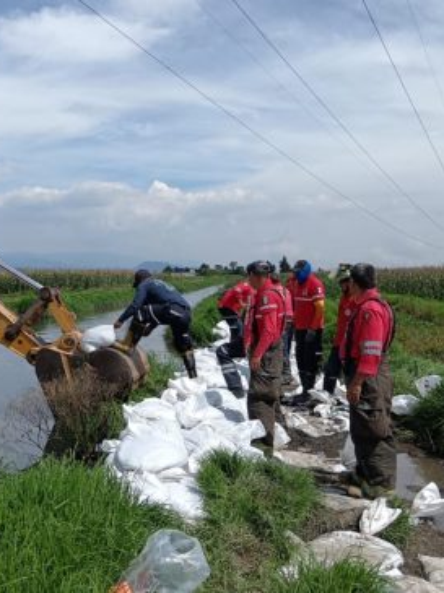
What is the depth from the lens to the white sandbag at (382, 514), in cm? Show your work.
Edge pixels: (387, 499), (360, 533)
Physical size parallel to the image plane: about 29.2 cm
Size in pixels = sqrt((387 - 360)^2 + (533 - 499)^2) = 43 px
Focal length: about 760 px
Depth = focal length * physical size / size in pixels = 760 * 29.2 / 43 = 516.1 cm
